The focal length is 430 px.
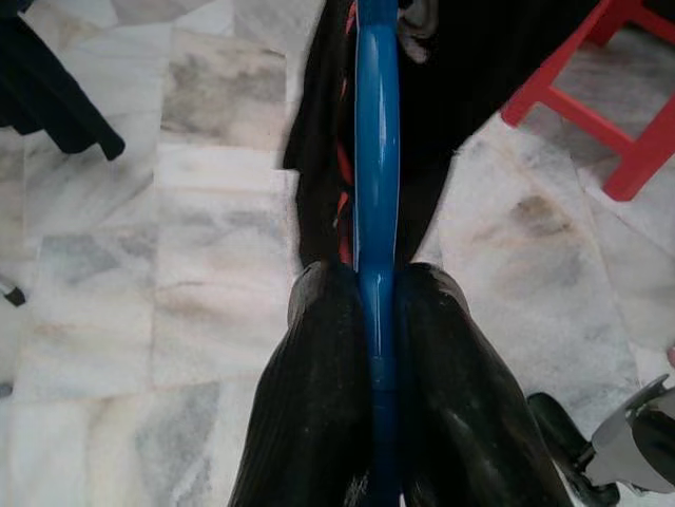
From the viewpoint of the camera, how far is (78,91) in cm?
74.1

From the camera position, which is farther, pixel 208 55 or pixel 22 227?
pixel 208 55

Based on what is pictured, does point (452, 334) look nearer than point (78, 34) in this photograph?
Yes

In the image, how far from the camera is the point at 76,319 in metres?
0.82

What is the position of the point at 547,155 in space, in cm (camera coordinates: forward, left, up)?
(93.9, -45.3, 21.4)

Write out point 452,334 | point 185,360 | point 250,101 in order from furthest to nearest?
point 250,101 > point 185,360 > point 452,334

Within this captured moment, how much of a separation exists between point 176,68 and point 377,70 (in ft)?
3.69

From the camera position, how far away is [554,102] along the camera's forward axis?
863 millimetres

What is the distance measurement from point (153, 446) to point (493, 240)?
750mm

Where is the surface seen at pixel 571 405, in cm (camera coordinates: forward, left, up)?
(73.1, -39.3, -26.5)

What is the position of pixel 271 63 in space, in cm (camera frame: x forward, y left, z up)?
(103.5, 17.8, 46.2)

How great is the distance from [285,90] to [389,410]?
3.374ft

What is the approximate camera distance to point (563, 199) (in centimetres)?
90.2

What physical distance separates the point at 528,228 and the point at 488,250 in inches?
4.00

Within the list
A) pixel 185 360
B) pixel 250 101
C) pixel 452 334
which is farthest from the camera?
pixel 250 101

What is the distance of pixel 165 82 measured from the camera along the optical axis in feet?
3.39

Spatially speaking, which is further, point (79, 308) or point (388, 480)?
point (79, 308)

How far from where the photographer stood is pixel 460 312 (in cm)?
7.0

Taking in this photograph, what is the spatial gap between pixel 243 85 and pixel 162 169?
0.28m

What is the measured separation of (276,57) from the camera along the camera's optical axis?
3.420ft

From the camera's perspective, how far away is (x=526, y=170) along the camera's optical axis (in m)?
0.93

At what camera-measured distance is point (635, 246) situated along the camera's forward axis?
0.86 meters

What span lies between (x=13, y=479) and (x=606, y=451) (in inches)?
36.10
